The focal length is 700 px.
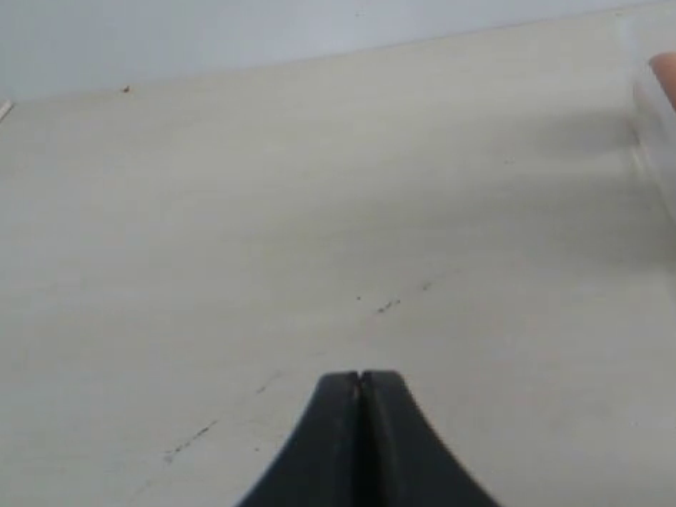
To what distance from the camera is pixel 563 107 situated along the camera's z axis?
0.512 metres

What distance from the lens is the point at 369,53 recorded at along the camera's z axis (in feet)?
2.129

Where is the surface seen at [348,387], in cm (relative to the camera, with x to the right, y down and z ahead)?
(0.2, 2.1, 10.9)

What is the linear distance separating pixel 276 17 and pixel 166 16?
100 mm

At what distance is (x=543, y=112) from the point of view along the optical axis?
512 millimetres

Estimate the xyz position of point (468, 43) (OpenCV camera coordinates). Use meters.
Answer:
(0.117, -0.189, 0.628)

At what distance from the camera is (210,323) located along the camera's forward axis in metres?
0.388

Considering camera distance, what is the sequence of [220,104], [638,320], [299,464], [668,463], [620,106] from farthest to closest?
[220,104] → [620,106] → [638,320] → [668,463] → [299,464]

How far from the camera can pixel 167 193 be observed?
50.9 centimetres

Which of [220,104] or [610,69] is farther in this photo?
[220,104]

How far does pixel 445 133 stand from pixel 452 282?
16.6cm

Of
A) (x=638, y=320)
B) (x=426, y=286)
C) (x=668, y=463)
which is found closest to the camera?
(x=668, y=463)

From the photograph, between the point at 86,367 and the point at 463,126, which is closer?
the point at 86,367

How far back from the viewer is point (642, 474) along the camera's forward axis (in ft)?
0.905

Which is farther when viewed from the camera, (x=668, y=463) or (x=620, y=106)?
(x=620, y=106)

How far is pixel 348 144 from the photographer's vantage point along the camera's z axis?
20.58 inches

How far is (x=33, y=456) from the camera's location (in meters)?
0.336

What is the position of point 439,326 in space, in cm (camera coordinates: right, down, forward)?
(5.2, 3.7, 35.8)

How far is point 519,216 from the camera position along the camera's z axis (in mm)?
417

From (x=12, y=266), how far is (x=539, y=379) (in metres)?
0.341

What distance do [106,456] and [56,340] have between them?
0.099 metres

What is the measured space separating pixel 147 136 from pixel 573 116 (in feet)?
1.116

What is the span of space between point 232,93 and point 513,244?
33.7 centimetres
